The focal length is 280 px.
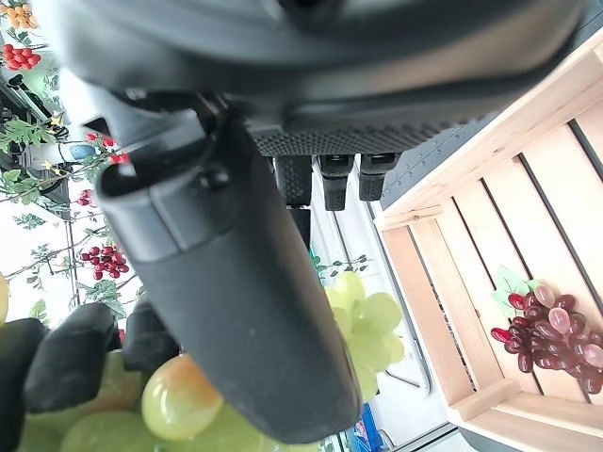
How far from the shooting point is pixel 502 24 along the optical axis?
4.3 cm

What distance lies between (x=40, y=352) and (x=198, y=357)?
0.080 m

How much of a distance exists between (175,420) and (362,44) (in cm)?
11.6

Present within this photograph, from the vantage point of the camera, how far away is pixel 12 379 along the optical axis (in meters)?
0.095

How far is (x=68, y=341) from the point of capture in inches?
4.18

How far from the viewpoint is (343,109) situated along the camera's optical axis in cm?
5.4

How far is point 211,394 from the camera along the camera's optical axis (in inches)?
3.82

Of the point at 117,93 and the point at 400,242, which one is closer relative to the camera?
the point at 117,93

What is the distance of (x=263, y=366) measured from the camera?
7.0cm

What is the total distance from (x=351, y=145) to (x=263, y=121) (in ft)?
0.095

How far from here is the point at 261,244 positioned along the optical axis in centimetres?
6.1

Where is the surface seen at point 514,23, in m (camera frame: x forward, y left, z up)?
(0.042, -0.034, 0.033)

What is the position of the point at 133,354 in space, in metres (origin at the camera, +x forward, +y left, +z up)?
(0.106, 0.062, -0.045)

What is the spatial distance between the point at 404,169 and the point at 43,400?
1.874ft

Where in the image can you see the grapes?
(367, 319)

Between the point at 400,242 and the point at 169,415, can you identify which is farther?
the point at 400,242

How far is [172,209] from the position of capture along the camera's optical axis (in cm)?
5.3

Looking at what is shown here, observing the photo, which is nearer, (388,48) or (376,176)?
(388,48)
